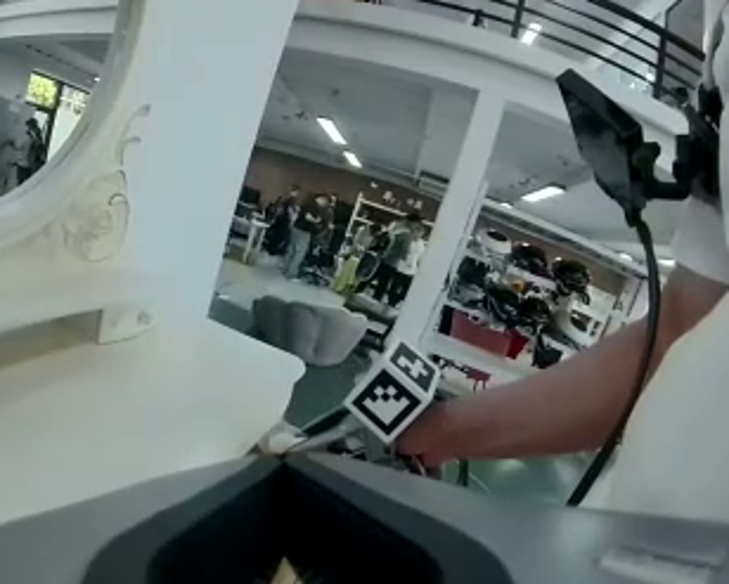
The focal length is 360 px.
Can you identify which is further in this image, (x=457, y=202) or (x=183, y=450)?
(x=457, y=202)

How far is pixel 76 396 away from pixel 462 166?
298.4 cm

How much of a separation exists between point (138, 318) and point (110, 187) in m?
0.249

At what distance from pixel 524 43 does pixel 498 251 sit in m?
1.725

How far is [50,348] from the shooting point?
40.9 centimetres

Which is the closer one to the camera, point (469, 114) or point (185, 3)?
point (185, 3)

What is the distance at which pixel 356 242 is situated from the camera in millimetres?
4678

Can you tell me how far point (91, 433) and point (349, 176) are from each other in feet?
15.586

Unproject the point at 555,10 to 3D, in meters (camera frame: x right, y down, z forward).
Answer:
(1.875, -2.484, 2.726)

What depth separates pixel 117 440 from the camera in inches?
13.43

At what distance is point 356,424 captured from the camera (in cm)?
40.0

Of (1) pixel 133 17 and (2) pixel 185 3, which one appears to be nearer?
(1) pixel 133 17

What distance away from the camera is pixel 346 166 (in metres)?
4.745

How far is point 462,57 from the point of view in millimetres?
2685

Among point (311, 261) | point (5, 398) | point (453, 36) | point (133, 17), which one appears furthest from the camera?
point (311, 261)

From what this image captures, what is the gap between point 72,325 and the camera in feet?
1.563

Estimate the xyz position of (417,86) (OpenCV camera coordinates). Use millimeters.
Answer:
(577, -1940, 3212)

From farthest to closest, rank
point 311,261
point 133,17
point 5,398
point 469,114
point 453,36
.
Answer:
point 311,261 > point 469,114 > point 453,36 > point 133,17 > point 5,398

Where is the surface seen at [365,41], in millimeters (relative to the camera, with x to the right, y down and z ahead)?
(107, -2141, 2746)

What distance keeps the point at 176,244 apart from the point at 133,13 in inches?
22.44

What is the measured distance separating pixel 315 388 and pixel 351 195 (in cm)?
313.8

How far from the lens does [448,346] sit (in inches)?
137.57

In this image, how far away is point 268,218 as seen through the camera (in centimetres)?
466.3
